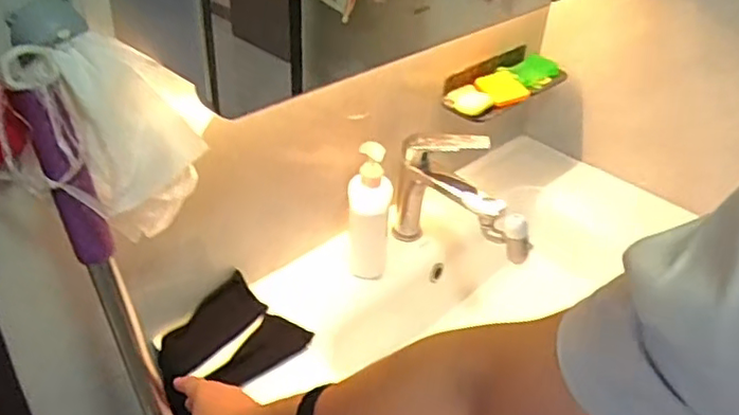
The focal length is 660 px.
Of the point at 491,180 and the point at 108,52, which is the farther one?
the point at 491,180

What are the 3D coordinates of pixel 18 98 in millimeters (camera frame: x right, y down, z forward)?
(-277, -86, 518)

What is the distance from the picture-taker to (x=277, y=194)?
92.0 centimetres

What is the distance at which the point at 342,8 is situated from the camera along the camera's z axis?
1346 mm

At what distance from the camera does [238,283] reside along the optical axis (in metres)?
0.849

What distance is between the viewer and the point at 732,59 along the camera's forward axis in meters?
0.962

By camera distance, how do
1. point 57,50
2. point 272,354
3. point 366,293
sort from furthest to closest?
point 366,293
point 272,354
point 57,50

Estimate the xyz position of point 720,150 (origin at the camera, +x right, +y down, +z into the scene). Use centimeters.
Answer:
(54.8, -8.8, 102.6)

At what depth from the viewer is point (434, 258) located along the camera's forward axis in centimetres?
102.7

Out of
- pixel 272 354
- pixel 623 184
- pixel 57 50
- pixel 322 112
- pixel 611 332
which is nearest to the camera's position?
pixel 611 332

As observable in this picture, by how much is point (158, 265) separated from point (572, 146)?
807 mm

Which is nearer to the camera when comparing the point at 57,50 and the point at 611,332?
the point at 611,332

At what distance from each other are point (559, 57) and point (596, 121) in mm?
143

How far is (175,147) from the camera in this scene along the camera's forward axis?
23.40 inches

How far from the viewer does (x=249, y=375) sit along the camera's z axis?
2.579 ft

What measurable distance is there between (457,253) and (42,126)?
26.30 inches

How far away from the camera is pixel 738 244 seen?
0.742 ft

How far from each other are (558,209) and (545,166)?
0.106 meters

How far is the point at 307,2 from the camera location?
4.835 feet

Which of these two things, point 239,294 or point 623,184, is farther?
point 623,184

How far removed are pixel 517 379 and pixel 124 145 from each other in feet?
1.266

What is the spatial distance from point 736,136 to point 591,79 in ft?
0.798

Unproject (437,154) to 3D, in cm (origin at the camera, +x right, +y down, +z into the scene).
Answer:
(9.4, -7.4, 90.6)
